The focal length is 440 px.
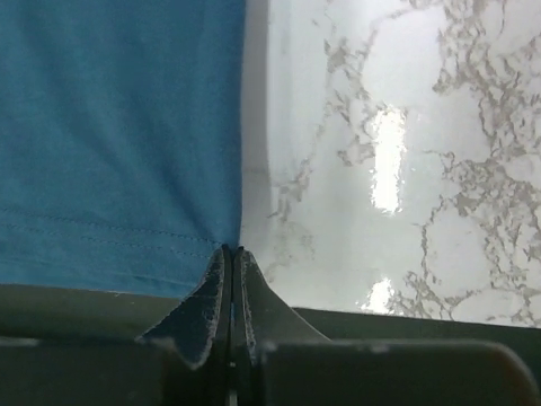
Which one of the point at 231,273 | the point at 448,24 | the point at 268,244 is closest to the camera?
the point at 231,273

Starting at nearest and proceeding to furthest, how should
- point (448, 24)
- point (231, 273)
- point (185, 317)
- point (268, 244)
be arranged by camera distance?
point (185, 317)
point (231, 273)
point (448, 24)
point (268, 244)

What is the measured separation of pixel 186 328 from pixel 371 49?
110 millimetres

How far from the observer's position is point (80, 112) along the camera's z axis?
0.510 ft

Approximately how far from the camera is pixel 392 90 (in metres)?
0.149

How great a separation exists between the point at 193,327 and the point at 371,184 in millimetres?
94

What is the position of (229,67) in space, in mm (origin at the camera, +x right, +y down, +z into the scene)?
(-14, -45, 146)

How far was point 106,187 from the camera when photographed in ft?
0.526

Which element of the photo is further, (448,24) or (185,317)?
(448,24)

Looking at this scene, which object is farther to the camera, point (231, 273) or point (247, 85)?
point (247, 85)

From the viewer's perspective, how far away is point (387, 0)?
143 mm

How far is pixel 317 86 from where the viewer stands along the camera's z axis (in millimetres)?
152

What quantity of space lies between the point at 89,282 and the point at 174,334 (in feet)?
0.347

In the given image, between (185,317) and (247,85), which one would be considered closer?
(185,317)

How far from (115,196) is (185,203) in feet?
0.088

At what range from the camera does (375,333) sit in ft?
0.557

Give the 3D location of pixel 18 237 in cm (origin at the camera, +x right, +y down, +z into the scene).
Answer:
(-10.0, 1.4, 16.7)

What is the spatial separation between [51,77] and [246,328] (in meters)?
0.125

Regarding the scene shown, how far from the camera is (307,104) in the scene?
0.153 m

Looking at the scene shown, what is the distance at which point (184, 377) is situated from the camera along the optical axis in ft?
0.134

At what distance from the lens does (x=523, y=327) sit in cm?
16.2

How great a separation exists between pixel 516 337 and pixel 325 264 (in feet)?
0.239

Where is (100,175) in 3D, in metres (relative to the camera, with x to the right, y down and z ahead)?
(-0.063, -0.010, 0.160)
